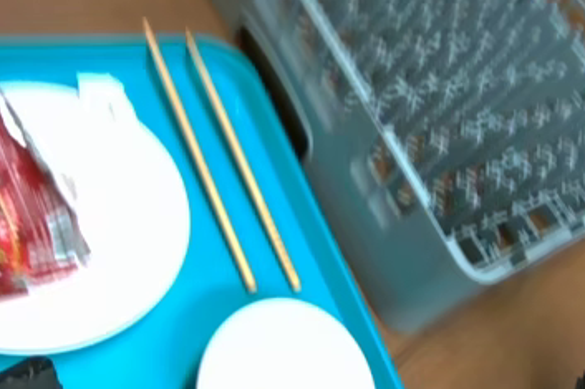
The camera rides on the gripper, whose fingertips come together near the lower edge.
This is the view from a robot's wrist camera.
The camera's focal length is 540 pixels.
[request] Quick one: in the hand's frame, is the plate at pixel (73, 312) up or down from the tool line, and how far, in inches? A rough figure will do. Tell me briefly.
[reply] It's 5 inches down.
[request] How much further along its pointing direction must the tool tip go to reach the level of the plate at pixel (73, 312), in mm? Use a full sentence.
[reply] Along where the gripper points, the separation between its tips and the plate at pixel (73, 312) is 195 millimeters.
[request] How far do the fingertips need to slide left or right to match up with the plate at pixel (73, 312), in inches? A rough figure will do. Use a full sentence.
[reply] Seen from the wrist camera, the plate at pixel (73, 312) is offset from the fingertips by 6 inches left.
